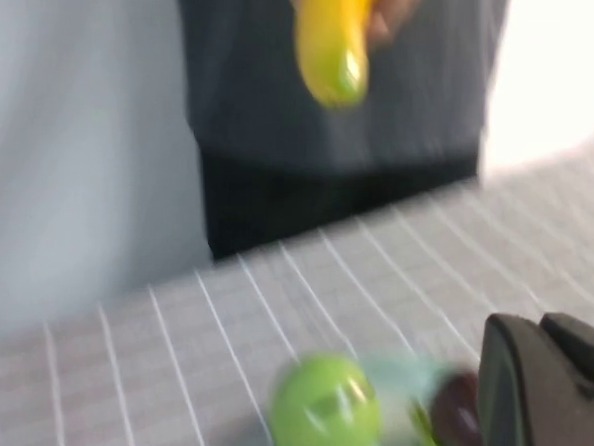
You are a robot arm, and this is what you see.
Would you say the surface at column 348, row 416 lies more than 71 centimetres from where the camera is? no
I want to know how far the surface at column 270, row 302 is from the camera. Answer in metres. 0.600 metres
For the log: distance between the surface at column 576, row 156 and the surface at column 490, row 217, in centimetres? 19.7 centimetres
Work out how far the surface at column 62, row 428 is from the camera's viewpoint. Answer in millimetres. 477 millimetres
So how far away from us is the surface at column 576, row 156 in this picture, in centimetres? 82.0 centimetres
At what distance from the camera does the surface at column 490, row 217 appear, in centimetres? 71.6 centimetres
